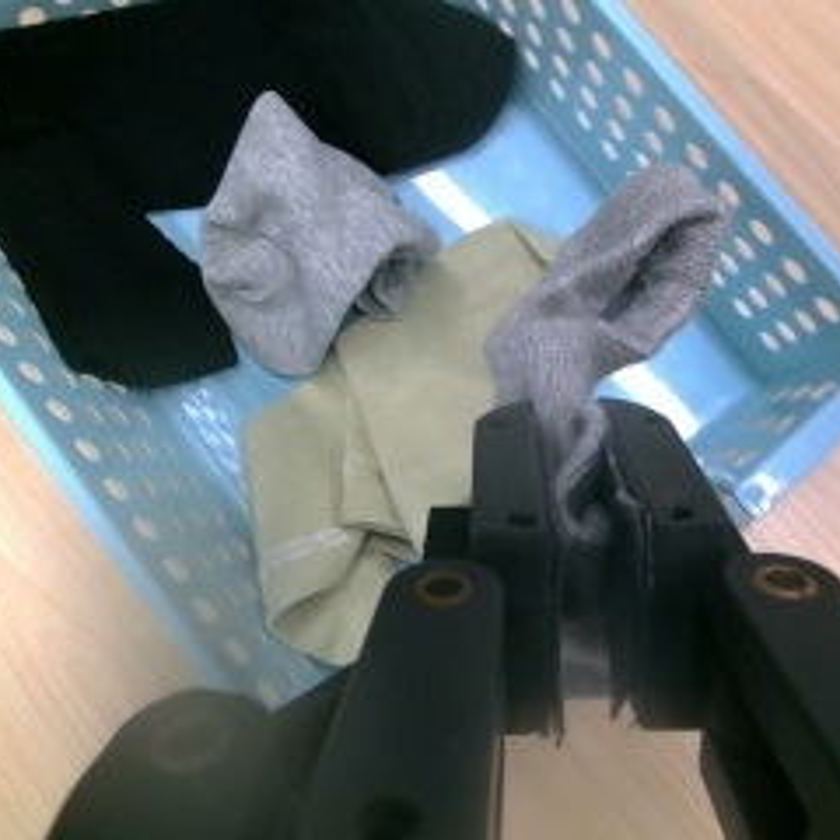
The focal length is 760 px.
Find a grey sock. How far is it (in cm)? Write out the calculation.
Pixel: (316, 250)
Endpoints: (218, 188), (379, 317)
Span in the image = √((379 − 218)² + (317 − 188)²) = 206 px
Actual span ≈ 7.4 cm
Depth = focal length × actual span ÷ span in the image = 760 × 7.4 ÷ 206 = 27.3 cm
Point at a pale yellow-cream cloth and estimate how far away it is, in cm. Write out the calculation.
Pixel: (358, 446)
Endpoints: (263, 594), (527, 228)
Span in the image = √((527 − 263)² + (594 − 228)²) = 451 px
Actual span ≈ 16.2 cm
Depth = focal length × actual span ÷ span in the image = 760 × 16.2 ÷ 451 = 27.3 cm
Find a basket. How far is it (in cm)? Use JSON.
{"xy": [152, 467], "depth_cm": 25.4}
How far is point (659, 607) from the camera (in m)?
0.08
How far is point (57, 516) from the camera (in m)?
0.30
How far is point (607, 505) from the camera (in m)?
0.09
